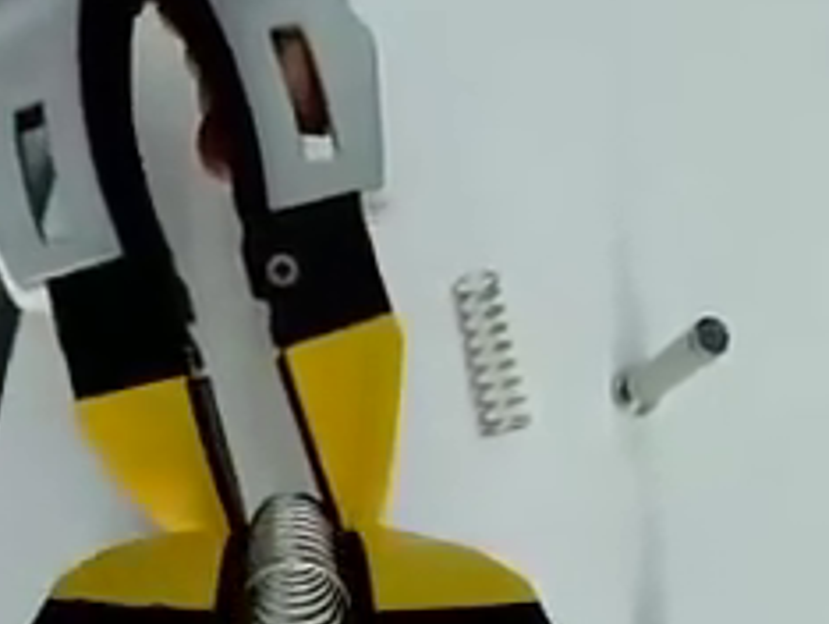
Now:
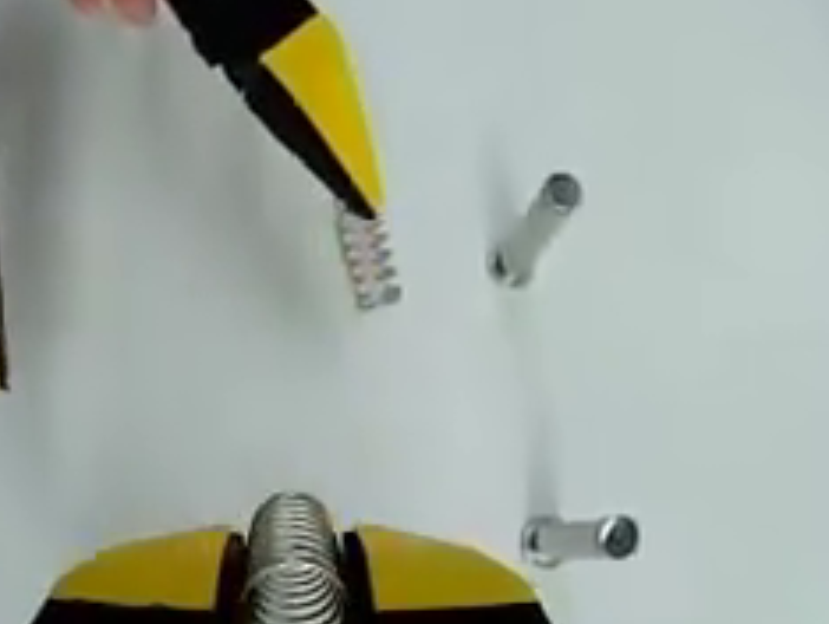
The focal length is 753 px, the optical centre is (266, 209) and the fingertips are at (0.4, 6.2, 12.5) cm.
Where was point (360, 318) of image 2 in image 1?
[482, 441]
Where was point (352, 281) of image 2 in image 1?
[478, 405]
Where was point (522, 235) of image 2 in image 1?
[653, 366]
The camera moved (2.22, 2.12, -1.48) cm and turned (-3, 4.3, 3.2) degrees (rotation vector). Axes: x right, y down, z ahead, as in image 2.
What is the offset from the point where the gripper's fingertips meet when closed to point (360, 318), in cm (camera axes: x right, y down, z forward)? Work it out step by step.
Same point in image 1: (482, 441)
Lens distortion: too large to triangulate
Estimated depth ≈ 24.1 cm
Right of the camera = (x − centre x) × depth / focal length = (360 − 266) × 24.1 / 753 = 3.0 cm
Down from the camera = (y − centre y) × depth / focal length = (318 − 209) × 24.1 / 753 = 3.5 cm
From the fingertips = (right, down, depth) − fingertips = (3.0, 3.5, 24.1) − (0.4, 6.2, 12.5) = (2.6, -2.7, 11.6) cm
If I closed now, would that point be between the fingertips? no
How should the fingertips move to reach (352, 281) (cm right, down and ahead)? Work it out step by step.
Same point in image 1: (478, 405)
Lens distortion: too large to triangulate
Estimated depth ≈ 24.7 cm
Right of the camera = (x − centre x) × depth / focal length = (352 − 266) × 24.7 / 753 = 2.8 cm
Down from the camera = (y − centre y) × depth / focal length = (281 − 209) × 24.7 / 753 = 2.4 cm
From the fingertips = (right, down, depth) − fingertips = (2.8, 2.4, 24.7) − (0.4, 6.2, 12.5) = (2.4, -3.8, 12.2) cm
If I closed now, would that point be between the fingertips? no
